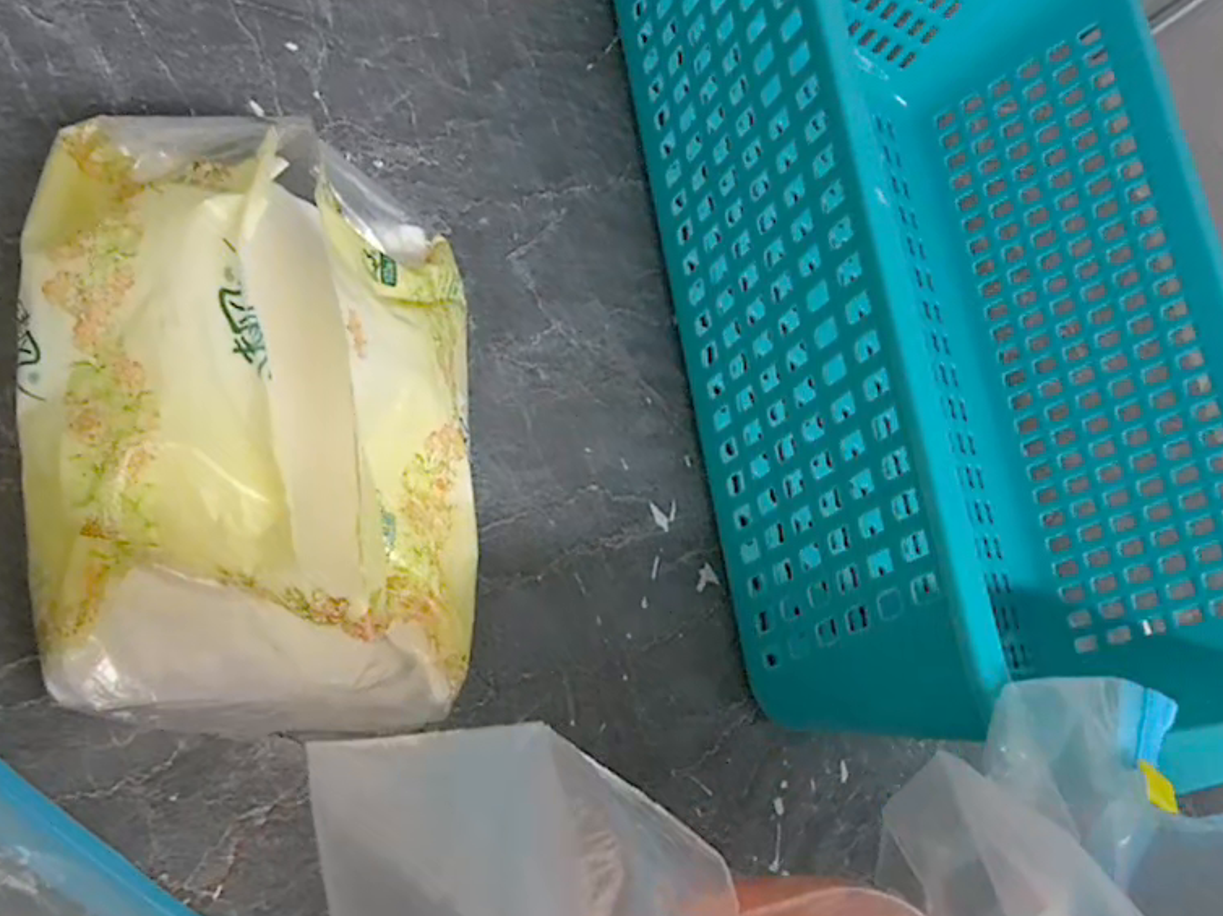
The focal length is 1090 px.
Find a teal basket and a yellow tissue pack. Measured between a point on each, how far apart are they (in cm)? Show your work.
Teal basket: at (839, 372), depth ≈ 30.6 cm
Yellow tissue pack: at (247, 420), depth ≈ 21.5 cm
Offset across the image ≈ 13.9 cm
Depth offset = 30.6 - 21.5 = 9.1 cm
Total distance = sqrt(offset across the image^2 + depth offset^2) = sqrt(13.9^2 + 9.1^2) = 16.6 cm
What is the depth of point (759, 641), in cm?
33.9
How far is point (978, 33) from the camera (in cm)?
51.2
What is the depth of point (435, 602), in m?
0.249
